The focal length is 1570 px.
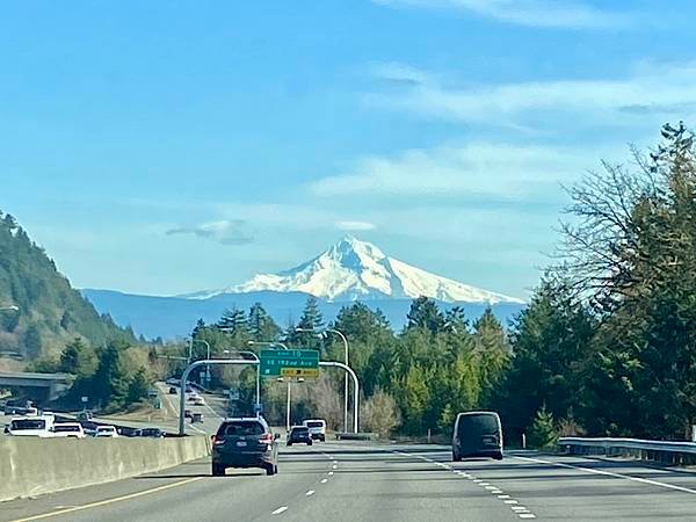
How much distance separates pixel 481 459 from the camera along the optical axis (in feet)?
187

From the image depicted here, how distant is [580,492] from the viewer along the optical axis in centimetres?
3184

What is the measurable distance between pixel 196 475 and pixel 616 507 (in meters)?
20.1

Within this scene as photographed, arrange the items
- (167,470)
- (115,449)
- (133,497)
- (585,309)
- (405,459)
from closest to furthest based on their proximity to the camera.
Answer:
(133,497), (115,449), (167,470), (405,459), (585,309)

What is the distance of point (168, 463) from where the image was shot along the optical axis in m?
52.8

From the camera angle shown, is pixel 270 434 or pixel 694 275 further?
pixel 694 275

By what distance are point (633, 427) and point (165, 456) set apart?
29.2 meters

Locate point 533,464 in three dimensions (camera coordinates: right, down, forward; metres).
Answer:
(5.91, 6.51, 50.19)

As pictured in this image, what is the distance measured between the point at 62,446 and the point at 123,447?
8815 millimetres

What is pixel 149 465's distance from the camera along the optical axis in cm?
4766

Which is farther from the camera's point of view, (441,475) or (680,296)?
(680,296)

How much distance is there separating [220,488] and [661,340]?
35461 millimetres

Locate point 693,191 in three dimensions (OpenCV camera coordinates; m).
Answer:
(14.79, -2.96, 67.31)

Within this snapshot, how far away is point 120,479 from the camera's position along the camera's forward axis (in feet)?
134

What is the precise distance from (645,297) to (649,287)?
59 cm

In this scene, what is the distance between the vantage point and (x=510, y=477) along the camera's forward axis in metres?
40.2

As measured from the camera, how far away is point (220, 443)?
4259 centimetres

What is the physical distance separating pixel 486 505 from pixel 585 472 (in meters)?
15.2

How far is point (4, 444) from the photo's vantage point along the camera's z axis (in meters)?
28.6

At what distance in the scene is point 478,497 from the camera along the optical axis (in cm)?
3052

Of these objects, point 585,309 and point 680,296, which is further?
point 585,309

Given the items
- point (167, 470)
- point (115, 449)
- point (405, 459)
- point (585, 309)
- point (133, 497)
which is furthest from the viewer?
point (585, 309)

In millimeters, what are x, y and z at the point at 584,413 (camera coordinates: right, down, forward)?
(11960, 7728, 79562)
